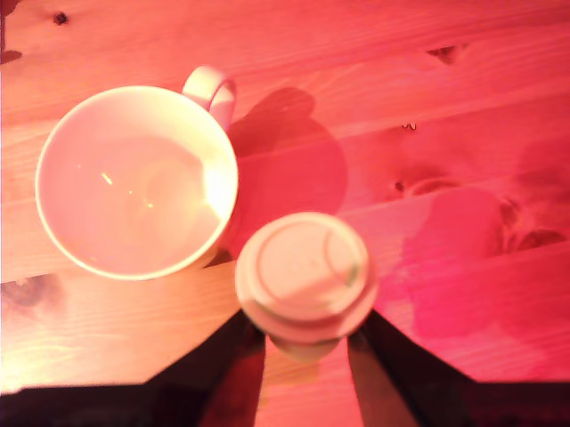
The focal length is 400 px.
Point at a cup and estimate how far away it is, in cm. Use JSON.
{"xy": [137, 171], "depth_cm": 22.1}
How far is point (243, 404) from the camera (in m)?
0.095
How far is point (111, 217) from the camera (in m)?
0.205
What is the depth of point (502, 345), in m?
0.231
